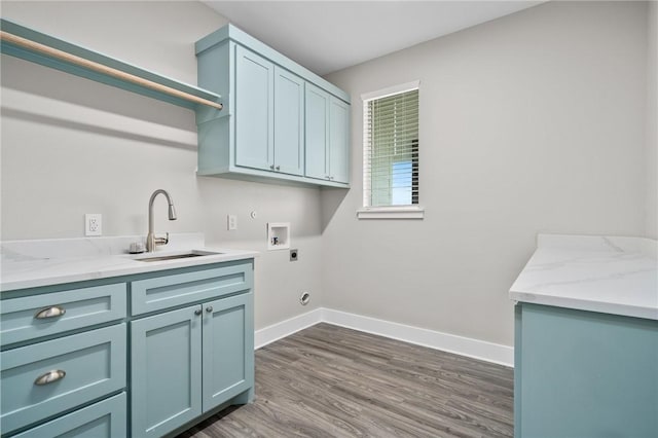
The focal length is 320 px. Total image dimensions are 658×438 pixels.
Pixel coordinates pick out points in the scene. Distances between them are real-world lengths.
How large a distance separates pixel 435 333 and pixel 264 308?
147 centimetres

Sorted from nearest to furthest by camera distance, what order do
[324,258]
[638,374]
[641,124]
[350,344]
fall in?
[638,374]
[641,124]
[350,344]
[324,258]

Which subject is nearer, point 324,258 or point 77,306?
point 77,306

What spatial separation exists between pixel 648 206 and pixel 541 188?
56cm

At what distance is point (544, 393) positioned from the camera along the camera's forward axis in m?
0.89

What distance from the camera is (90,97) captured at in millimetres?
1751

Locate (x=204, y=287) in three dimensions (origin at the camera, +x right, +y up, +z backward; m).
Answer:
(-0.65, -0.36, -1.68)

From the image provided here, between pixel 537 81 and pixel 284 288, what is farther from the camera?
pixel 284 288

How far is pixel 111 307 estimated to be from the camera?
1312 millimetres

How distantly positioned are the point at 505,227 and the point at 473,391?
1.17m

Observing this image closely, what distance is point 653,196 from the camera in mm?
1820

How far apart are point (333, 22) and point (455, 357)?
278cm

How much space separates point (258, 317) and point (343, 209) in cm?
132

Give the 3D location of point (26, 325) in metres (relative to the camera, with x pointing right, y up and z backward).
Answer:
(-1.04, -0.36, -1.11)

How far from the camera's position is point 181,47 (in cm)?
220

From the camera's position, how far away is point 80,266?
1.36m

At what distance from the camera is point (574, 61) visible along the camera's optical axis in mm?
2176

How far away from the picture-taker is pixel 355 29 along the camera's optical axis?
259cm

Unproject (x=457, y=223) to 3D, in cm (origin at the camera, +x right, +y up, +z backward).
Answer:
(105, -4, -265)

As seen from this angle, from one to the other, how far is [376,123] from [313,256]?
147 cm

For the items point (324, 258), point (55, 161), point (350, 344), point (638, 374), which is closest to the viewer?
point (638, 374)

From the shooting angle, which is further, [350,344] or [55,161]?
[350,344]

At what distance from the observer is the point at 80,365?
4.04 ft
